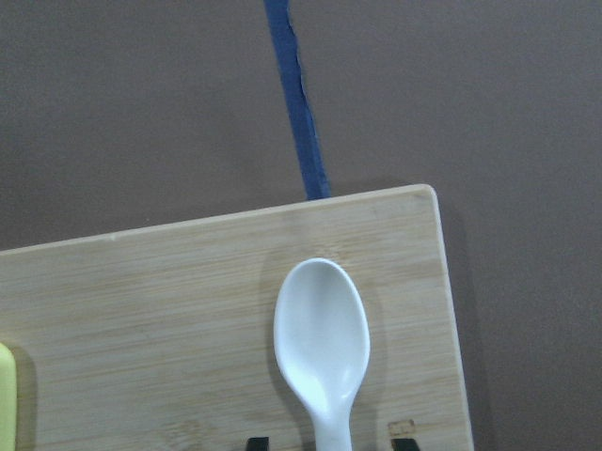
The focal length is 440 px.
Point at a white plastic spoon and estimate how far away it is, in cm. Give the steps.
Pixel: (322, 333)
Endpoints: (275, 354), (370, 354)
Apparent size = 370 − 275 = 95 px
True size ≈ 3.3 cm
Depth = focal length × true size ÷ apparent size = 440 × 3.3 ÷ 95 = 15.3 cm
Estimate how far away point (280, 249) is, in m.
0.161
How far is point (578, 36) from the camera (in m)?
0.176
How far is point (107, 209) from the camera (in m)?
0.175
